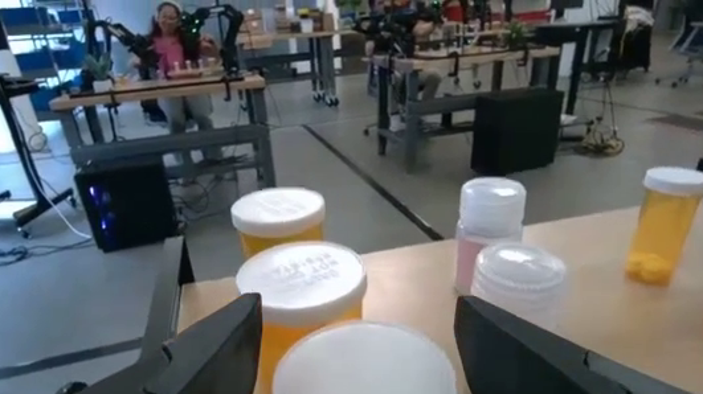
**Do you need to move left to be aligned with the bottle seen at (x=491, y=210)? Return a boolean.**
False

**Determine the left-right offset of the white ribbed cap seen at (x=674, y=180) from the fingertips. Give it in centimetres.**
Right by 19 centimetres.

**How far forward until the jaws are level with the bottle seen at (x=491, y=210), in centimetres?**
12 centimetres.

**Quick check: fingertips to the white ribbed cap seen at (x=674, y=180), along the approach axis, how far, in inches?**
6 inches.

